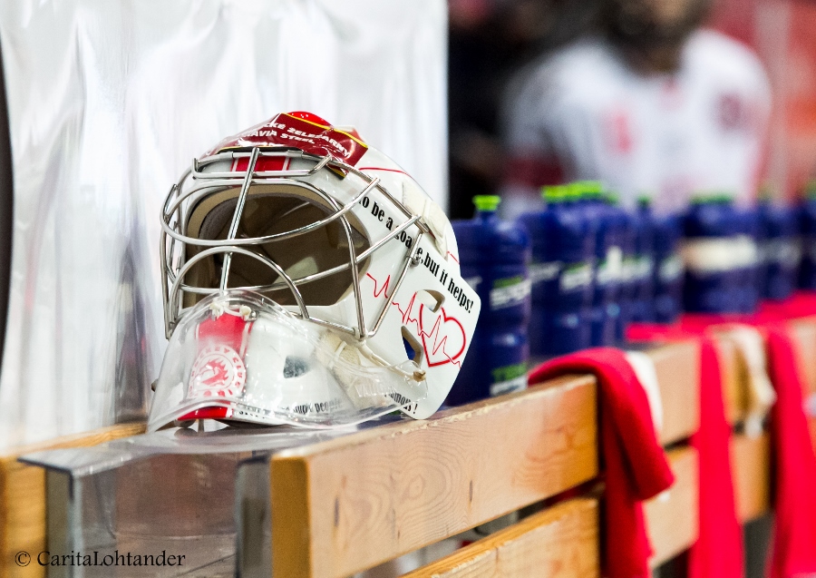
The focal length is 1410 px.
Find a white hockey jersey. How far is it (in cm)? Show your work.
Pixel: (638, 124)
Edges: (504, 133), (769, 113)
Size in pixels = sqrt((769 - 504)^2 + (133 - 113)^2) = 266 px
Physical size ≈ 55.4 cm
Distance = focal length * physical size / size in pixels = 1410 * 55.4 / 266 = 293.7 cm
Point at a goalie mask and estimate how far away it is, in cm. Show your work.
Pixel: (306, 284)
Edges: (162, 221), (464, 352)
Size in pixels = sqrt((464 - 162)^2 + (352 - 221)^2) = 329 px
Physical size ≈ 29.9 cm
Distance = focal length * physical size / size in pixels = 1410 * 29.9 / 329 = 128.1 cm
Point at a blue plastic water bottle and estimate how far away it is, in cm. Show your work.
Pixel: (499, 300)
Edges: (493, 395), (495, 197)
Size in pixels = sqrt((495 - 493)^2 + (395 - 197)^2) = 198 px
Physical size ≈ 21.1 cm
Distance = focal length * physical size / size in pixels = 1410 * 21.1 / 198 = 150.3 cm
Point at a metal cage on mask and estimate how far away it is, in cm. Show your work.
Pixel: (245, 245)
Edges: (163, 229), (426, 232)
Size in pixels = sqrt((426 - 163)^2 + (232 - 229)^2) = 263 px
Physical size ≈ 23.4 cm
Distance = focal length * physical size / size in pixels = 1410 * 23.4 / 263 = 125.5 cm
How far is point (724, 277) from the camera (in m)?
2.088
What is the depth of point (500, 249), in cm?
150.1
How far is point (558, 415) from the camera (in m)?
1.467
